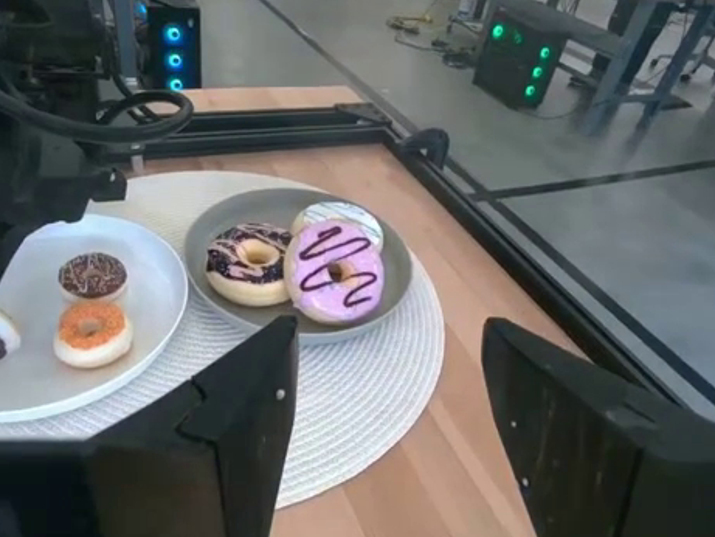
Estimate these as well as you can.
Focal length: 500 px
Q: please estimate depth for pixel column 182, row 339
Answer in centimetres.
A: 36.9 cm
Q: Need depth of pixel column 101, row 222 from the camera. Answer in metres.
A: 0.421 m
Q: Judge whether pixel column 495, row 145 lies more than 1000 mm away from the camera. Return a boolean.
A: True
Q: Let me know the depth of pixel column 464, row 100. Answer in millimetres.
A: 3286 mm
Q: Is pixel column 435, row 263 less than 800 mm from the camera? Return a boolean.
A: True
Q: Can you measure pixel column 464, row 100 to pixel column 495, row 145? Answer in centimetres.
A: 61.2 cm
